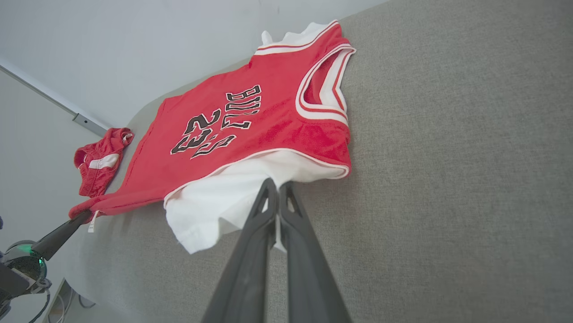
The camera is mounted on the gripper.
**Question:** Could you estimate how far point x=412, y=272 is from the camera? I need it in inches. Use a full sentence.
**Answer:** Relative to the camera, point x=412, y=272 sits at a depth of 6.0 inches.

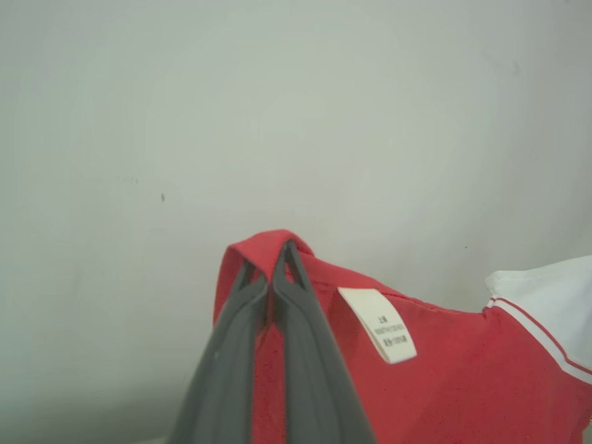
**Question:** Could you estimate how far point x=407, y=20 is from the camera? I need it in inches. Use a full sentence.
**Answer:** Relative to the camera, point x=407, y=20 sits at a depth of 12.9 inches.

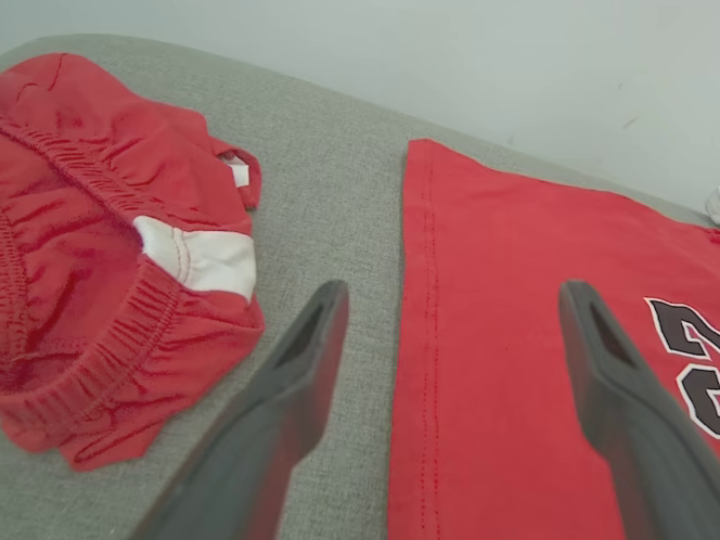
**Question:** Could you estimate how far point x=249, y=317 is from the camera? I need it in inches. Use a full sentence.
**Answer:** Relative to the camera, point x=249, y=317 sits at a depth of 8.2 inches.

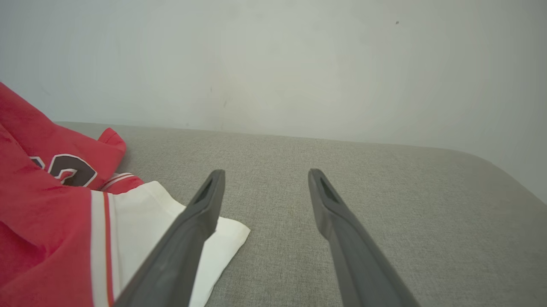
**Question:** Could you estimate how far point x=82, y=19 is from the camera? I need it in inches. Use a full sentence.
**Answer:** Relative to the camera, point x=82, y=19 sits at a depth of 18.8 inches.

